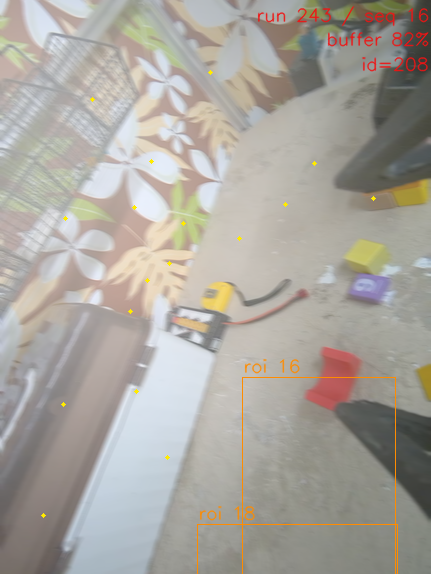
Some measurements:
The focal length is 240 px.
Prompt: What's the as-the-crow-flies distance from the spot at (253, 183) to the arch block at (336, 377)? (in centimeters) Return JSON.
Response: {"estimate_cm": 47.4}

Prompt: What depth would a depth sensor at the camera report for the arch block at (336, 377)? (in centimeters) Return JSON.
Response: {"estimate_cm": 26.0}

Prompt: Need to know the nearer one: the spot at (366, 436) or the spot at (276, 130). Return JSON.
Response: {"estimate": "spot at (366, 436)"}

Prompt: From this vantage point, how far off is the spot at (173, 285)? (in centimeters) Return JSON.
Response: {"estimate_cm": 61.1}

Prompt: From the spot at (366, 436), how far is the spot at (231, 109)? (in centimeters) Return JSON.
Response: {"estimate_cm": 91.0}

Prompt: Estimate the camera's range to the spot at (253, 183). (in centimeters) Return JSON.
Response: {"estimate_cm": 58.4}

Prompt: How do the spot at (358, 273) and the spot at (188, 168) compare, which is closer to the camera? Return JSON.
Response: {"estimate": "spot at (358, 273)"}

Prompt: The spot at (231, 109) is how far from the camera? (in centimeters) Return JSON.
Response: {"estimate_cm": 76.6}

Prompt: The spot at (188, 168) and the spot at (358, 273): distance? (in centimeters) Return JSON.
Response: {"estimate_cm": 53.8}

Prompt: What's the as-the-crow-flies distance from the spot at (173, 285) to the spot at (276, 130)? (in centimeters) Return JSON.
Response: {"estimate_cm": 45.9}

